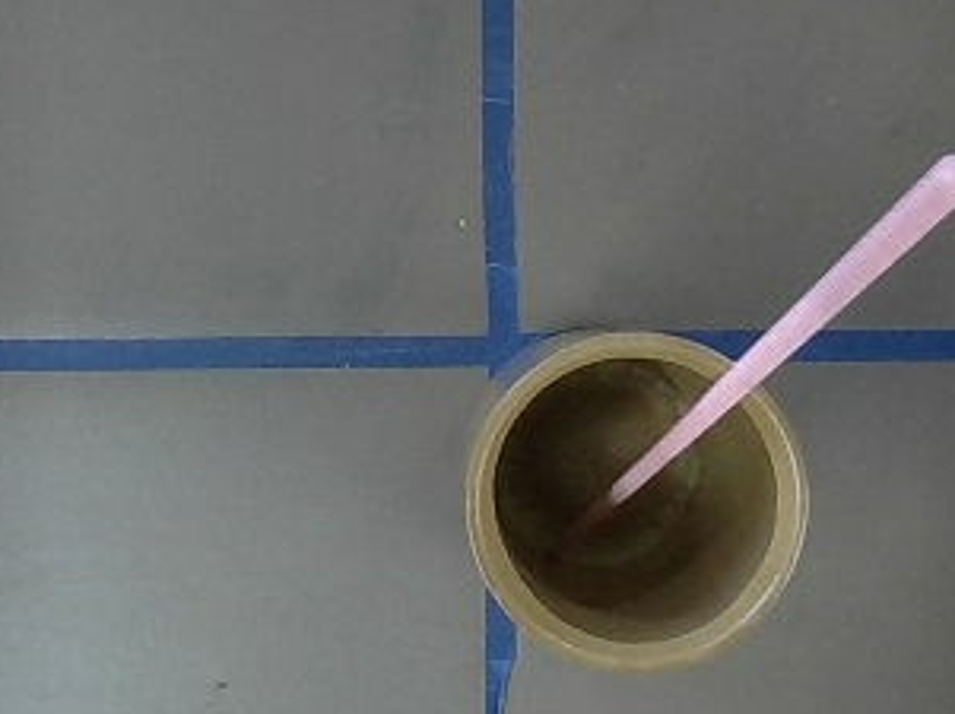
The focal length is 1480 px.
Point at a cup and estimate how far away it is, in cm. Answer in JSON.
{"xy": [667, 585], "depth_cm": 42.7}
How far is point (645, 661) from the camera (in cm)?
35.8
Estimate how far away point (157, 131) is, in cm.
46.2
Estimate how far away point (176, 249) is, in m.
0.468
